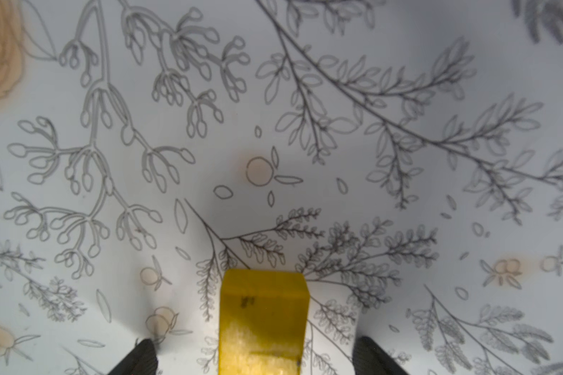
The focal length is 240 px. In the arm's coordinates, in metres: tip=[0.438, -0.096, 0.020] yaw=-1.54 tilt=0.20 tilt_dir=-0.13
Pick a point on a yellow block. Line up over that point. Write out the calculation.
Yellow block: at (264, 299)
Going straight down, the gripper lands at: (252, 348)
Gap right in the picture ≈ 0.004 m
Gap up in the picture ≈ 0.029 m
Picture right, in the arm's axes = (cos(yaw), sin(yaw)) = (cos(-1.54), sin(-1.54)) = (0.031, -1.000)
Picture up, in the arm's axes = (-sin(yaw), cos(yaw)) = (1.000, 0.031)
Move = gap right × picture right + gap up × picture up = 0.004 × (0.031, -1.000) + 0.029 × (1.000, 0.031) = (0.029, -0.003) m
Target = tip + move = (0.438, -0.096) + (0.029, -0.003) = (0.467, -0.099) m
Distance to move = √(0.029² + (-0.003)²) = 0.029 m
Lined up before moving (within 0.02 m)? 0.029 ≥ 0.02, so no
